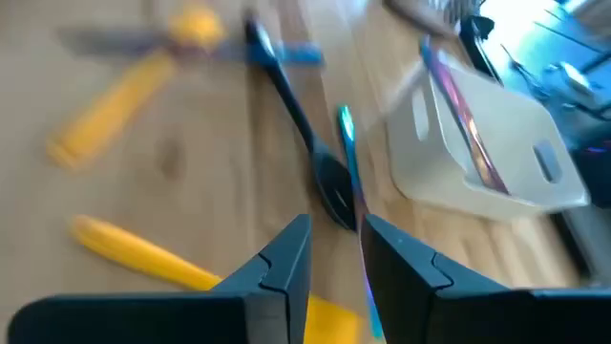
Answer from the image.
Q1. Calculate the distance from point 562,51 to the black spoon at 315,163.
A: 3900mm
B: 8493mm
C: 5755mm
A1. A

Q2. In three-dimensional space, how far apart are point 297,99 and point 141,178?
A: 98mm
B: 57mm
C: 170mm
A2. C

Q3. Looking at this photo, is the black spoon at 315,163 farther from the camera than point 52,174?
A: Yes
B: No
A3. A

